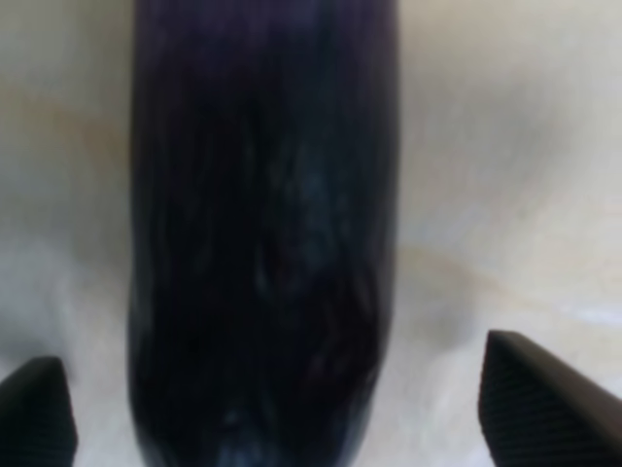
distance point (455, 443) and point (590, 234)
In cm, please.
That's roughly 7.2 centimeters.
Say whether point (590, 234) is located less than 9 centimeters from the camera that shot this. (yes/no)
no
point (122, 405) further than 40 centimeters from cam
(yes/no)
no
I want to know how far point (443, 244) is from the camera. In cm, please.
It's 15.8 centimeters away.
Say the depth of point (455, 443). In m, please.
0.179 meters or so.
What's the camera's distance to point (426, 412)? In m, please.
0.175 meters or so.
